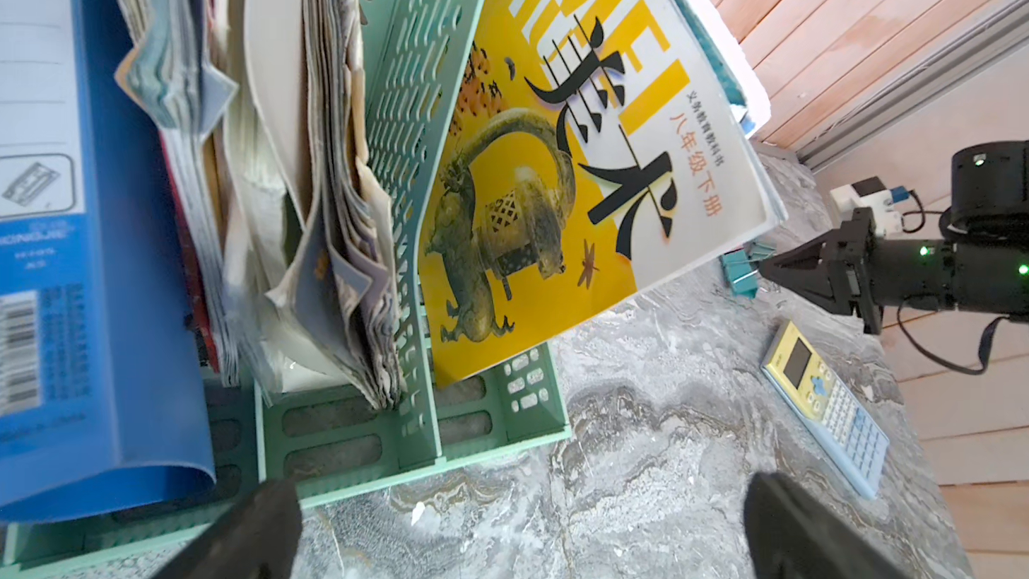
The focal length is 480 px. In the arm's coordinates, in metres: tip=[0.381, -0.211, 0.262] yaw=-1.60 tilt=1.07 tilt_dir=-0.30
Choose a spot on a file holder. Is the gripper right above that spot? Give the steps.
File holder: pixel (413, 157)
Going straight down, the gripper lands at: (342, 515)
Offset right in the image ≈ -0.009 m (as if seen from straight overhead; perspective puts the point's pixel right of the landing spot)
Offset up in the image ≈ 0.166 m
Image right, in the arm's axes = (cos(yaw), sin(yaw)) = (cos(-1.60), sin(-1.60)) = (-0.029, -1.000)
Image up, in the arm's axes = (-sin(yaw), cos(yaw)) = (1.000, -0.029)
Move = offset right × image right + offset up × image up = -0.009 × (-0.029, -1.000) + 0.166 × (1.000, -0.029) = (0.166, 0.004) m
Goal = tip + move = (0.381, -0.211) + (0.166, 0.004) = (0.547, -0.207) m
Distance to move = √(0.166² + 0.004²) = 0.166 m
Lined up (within 0.02 m)? 0.166 ≥ 0.02, so no
